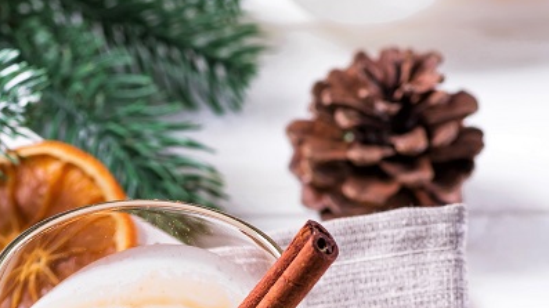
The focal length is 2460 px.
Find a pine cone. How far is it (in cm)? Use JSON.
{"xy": [383, 137], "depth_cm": 72.1}
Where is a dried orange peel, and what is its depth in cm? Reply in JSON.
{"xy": [7, 218], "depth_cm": 62.7}
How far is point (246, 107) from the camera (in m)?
0.787
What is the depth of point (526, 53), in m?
0.821
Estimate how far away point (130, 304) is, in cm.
51.1
